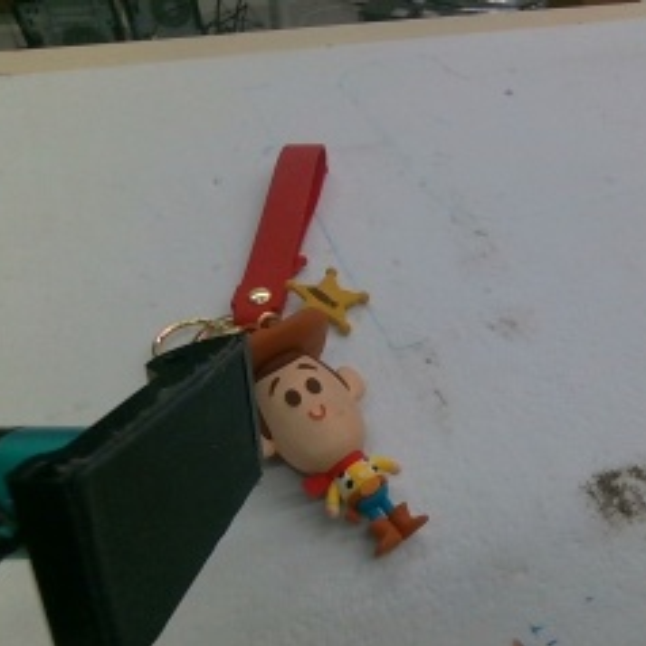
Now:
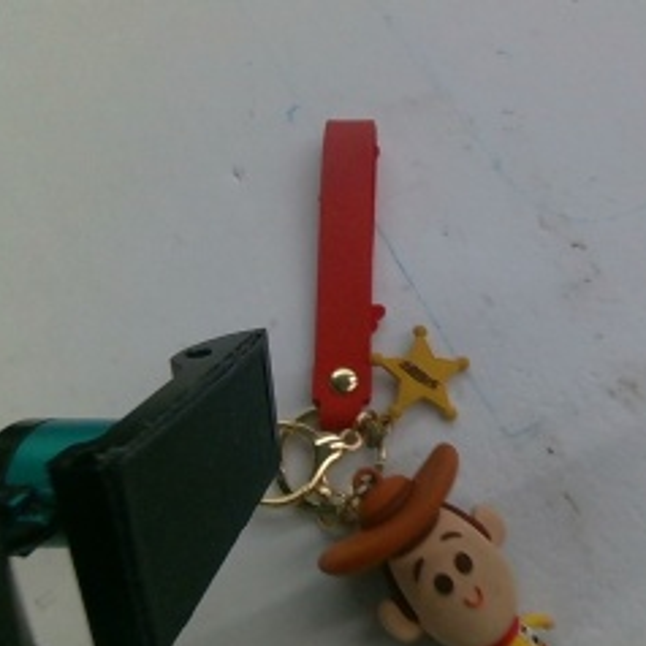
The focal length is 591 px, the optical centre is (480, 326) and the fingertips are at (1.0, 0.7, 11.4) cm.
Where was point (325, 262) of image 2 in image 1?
[264, 224]
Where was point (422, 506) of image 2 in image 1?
[286, 341]
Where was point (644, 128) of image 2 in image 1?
[552, 167]
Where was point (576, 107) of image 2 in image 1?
[496, 153]
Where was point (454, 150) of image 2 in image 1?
[389, 174]
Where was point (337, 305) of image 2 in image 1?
[268, 252]
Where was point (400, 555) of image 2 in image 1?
[261, 377]
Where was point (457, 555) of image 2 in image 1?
[309, 379]
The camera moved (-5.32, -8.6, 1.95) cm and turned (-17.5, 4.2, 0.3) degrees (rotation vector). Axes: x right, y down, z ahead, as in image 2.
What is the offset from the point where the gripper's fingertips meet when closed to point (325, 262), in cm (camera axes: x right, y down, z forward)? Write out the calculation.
Match in image 1: (264, 224)
Lens distortion: small
Without the rotation = (264, 224) rotated by (17.5, -4.2, -0.3) degrees = (185, 15)
Parallax in y = 15 − 262 = -247 px
Pixels from centre = 15 − 326 = -311 px
Depth = (focal length × move down − pixels from centre × move ahead) ÷ parallax = (591 × (-8.6) − (-311) × 1.95) ÷ (-247) = (-5082.6 − (-606.45)) ÷ (-247) = -4476.15 ÷ (-247) = 18.1 cm
Right of the camera = (x − centre x) × depth ÷ focal length = (325 − 480) × 18.1 ÷ 591 = -4.7 cm
Down from the camera = (y − centre y) × depth ÷ focal length = (262 − 326) × 18.1 ÷ 591 = -2.0 cm
From the fingertips = (right, down, depth) − fingertips = (-4.7, -2.0, 18.1) − (1.0, 0.7, 11.4) = (-5.7, -2.7, 6.7) cm
Would the fingertips close on that exact spot? no
